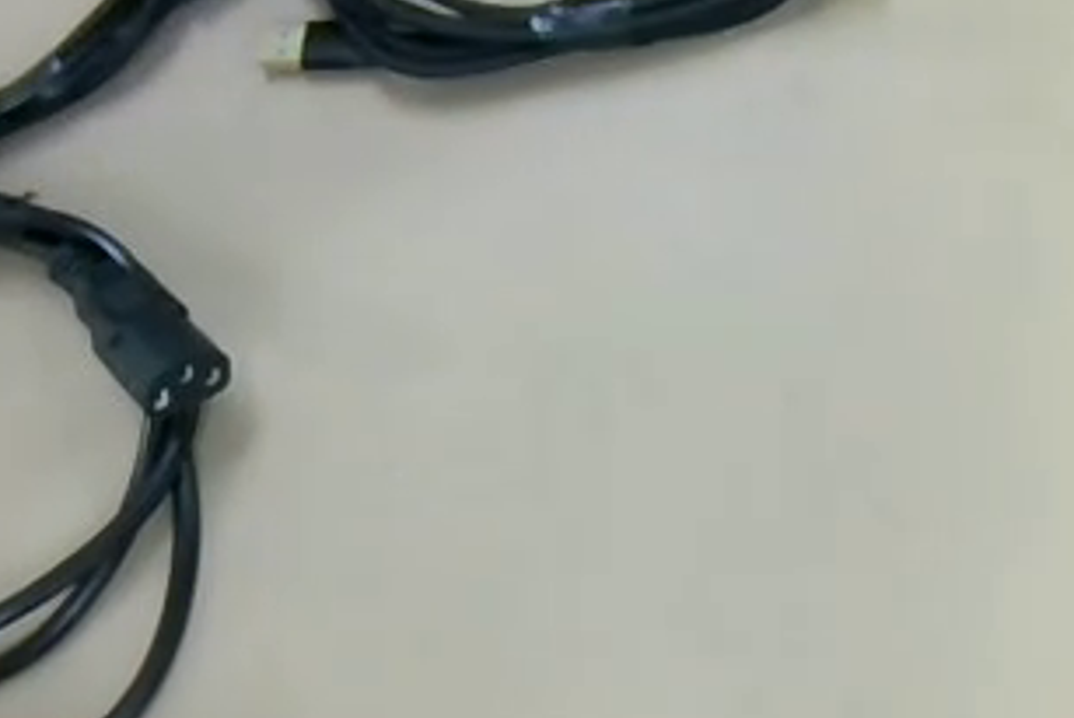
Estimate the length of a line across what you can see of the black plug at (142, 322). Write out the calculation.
Real size ≈ 2.3 cm
Edge pixels: (99, 360), (170, 299)
Size in the image = √((170 - 99)² + (360 - 299)²) = 94 px
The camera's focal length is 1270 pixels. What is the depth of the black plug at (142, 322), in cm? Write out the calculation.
Depth = focal length · real size / size in the image = 1270 · 2.3 / 94 = 31.1 cm
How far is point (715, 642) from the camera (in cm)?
29.7
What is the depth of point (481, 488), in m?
0.310
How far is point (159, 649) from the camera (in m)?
0.320
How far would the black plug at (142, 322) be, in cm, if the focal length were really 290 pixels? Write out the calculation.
Depth = focal length · real size / size in the image = 290 · 2.3 / 94 = 7.1 cm
